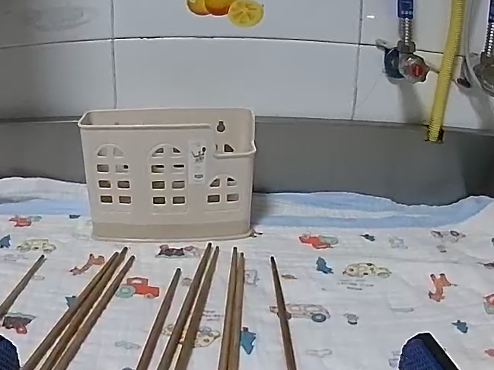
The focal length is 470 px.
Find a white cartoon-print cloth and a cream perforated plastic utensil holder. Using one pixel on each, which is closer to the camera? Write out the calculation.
White cartoon-print cloth: at (435, 299), depth ≈ 43.5 cm
Cream perforated plastic utensil holder: at (167, 177), depth ≈ 51.5 cm
Comparison: 43.5 < 51.5
Closer: white cartoon-print cloth
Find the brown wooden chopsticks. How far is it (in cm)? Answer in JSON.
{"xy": [187, 338], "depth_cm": 39.4}
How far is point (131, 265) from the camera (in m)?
0.50
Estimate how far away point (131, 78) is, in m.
0.61
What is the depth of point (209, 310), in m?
0.43
